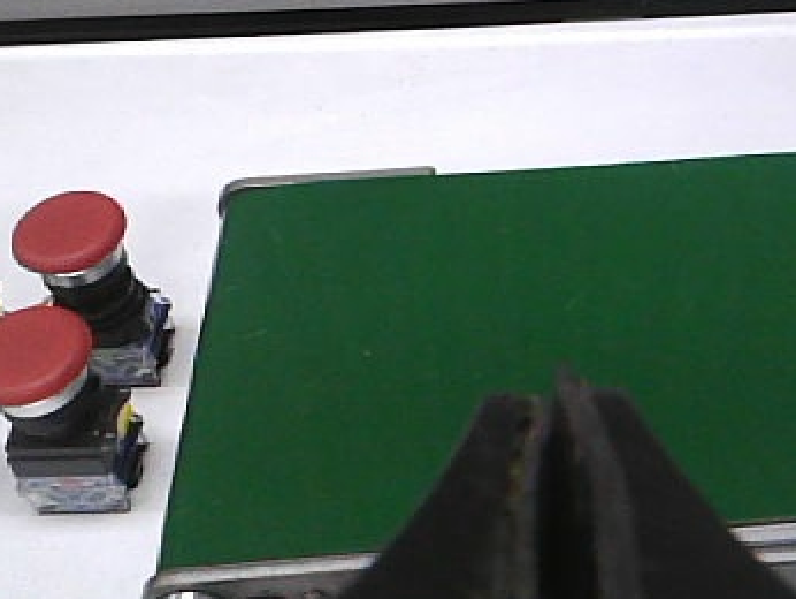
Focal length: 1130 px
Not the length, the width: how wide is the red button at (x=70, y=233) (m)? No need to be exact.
0.04 meters.
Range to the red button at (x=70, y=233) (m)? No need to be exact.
0.39 meters.
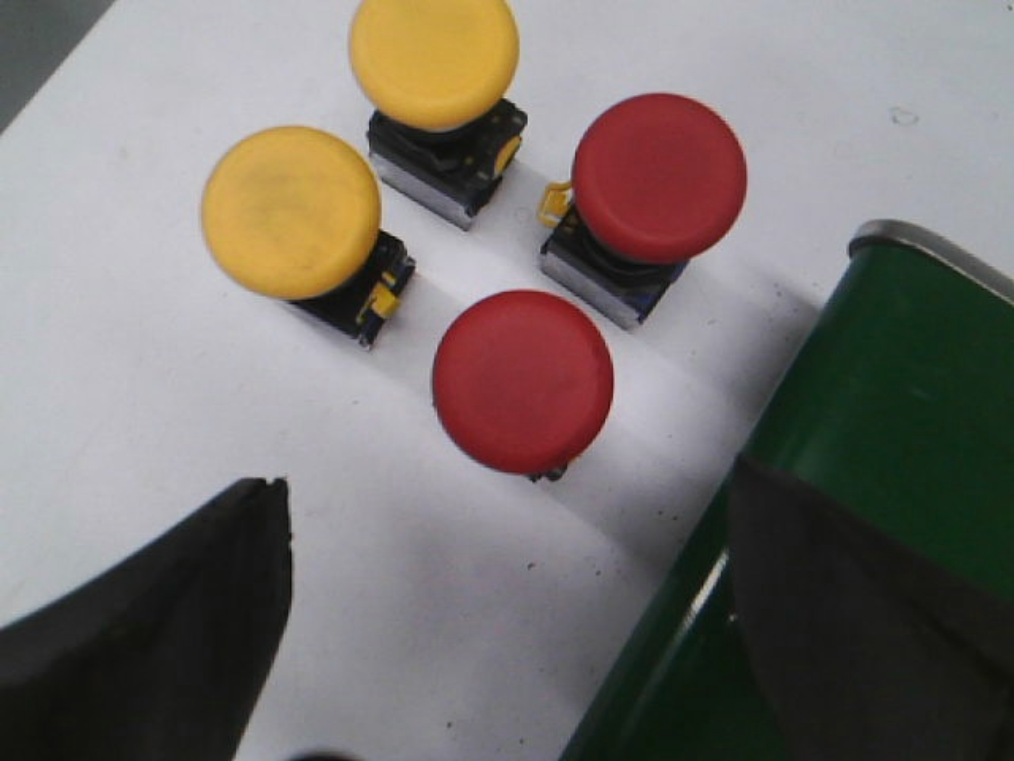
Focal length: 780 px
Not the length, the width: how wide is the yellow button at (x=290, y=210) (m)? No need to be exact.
0.04 meters.
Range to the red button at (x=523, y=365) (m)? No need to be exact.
0.16 meters.
